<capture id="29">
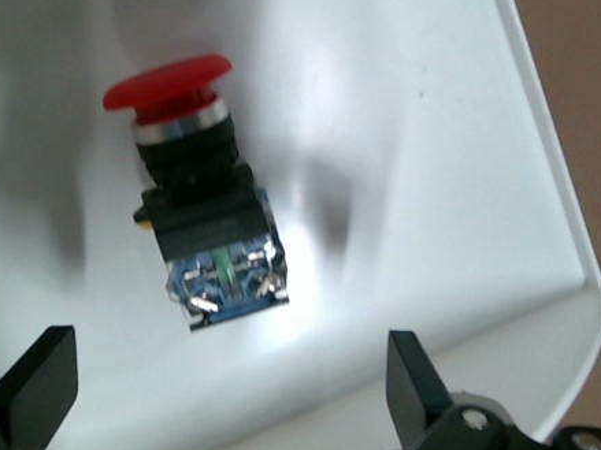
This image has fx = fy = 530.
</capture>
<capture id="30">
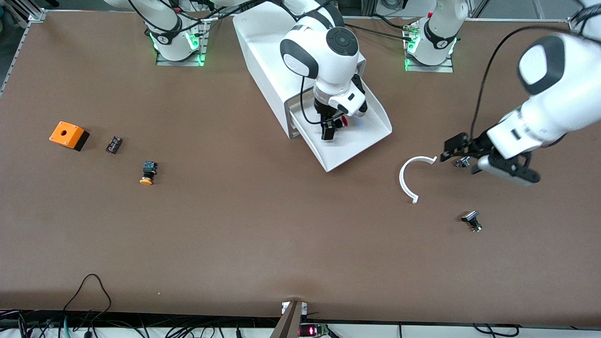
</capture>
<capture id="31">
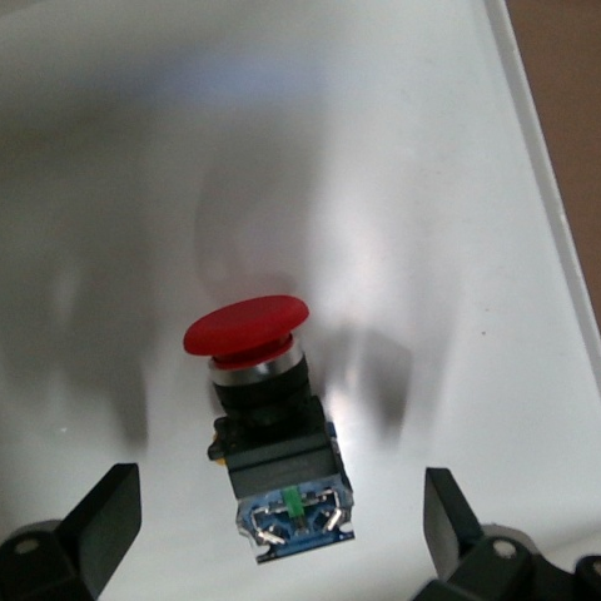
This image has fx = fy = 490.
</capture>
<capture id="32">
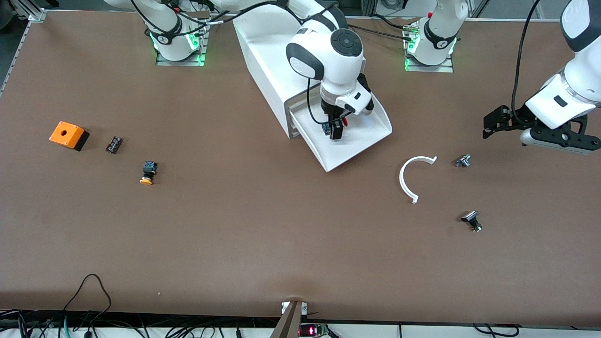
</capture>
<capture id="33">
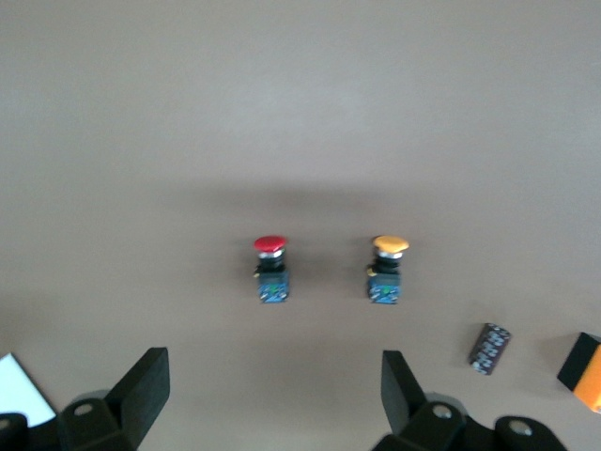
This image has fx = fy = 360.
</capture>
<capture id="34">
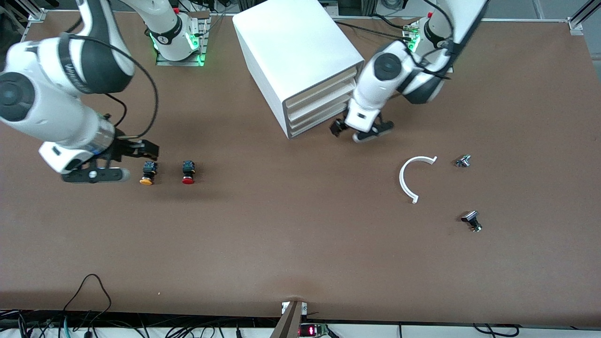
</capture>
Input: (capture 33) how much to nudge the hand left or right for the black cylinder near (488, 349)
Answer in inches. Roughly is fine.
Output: right: 10 in
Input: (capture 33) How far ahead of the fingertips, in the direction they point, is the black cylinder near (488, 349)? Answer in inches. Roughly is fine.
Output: 11 in
